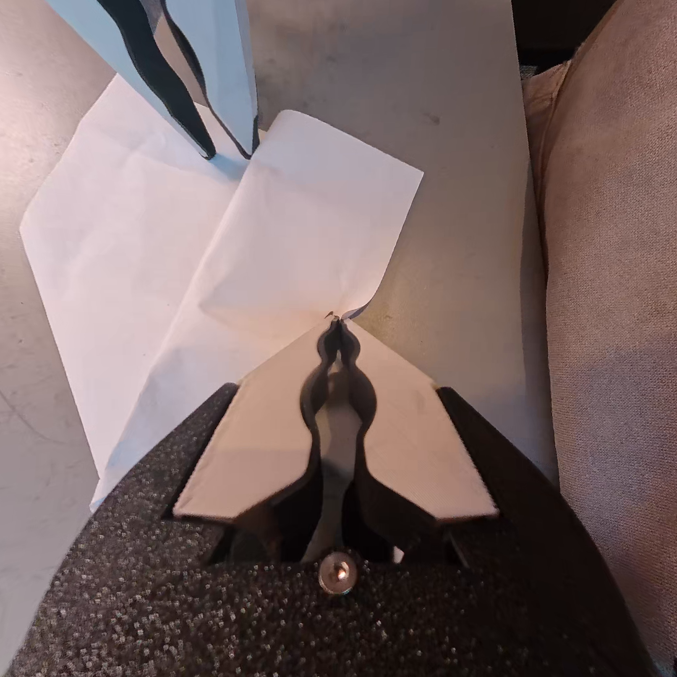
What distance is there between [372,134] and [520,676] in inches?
7.79

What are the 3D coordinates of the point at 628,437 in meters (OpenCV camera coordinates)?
(0.106, 0.036, 0.119)

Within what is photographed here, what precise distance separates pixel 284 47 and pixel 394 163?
0.08 m

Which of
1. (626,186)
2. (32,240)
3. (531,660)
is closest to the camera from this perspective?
(531,660)

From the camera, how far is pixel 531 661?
4.0cm

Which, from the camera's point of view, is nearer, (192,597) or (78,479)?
(192,597)

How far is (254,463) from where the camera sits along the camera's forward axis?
73 mm

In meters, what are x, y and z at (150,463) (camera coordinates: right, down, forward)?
(-0.041, 0.027, 0.073)

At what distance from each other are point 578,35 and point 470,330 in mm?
297

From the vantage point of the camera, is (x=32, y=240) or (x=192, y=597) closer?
(x=192, y=597)

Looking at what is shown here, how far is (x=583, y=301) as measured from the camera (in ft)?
0.46

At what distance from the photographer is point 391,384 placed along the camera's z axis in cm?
9.7

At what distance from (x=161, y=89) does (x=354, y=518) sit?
0.19 metres

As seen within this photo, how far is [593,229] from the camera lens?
0.14 metres

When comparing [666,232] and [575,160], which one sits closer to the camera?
[666,232]

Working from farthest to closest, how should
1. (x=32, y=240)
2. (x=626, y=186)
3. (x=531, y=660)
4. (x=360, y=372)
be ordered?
(x=32, y=240), (x=626, y=186), (x=360, y=372), (x=531, y=660)

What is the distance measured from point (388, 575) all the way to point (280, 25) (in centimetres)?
24.0

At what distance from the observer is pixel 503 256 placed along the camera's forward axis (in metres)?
0.17

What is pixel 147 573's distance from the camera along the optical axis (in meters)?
0.05

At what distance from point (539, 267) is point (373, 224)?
0.09 m

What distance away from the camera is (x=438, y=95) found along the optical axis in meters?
0.18

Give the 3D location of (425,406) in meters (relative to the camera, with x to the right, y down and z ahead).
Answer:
(0.023, 0.018, 0.089)

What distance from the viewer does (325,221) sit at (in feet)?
0.54
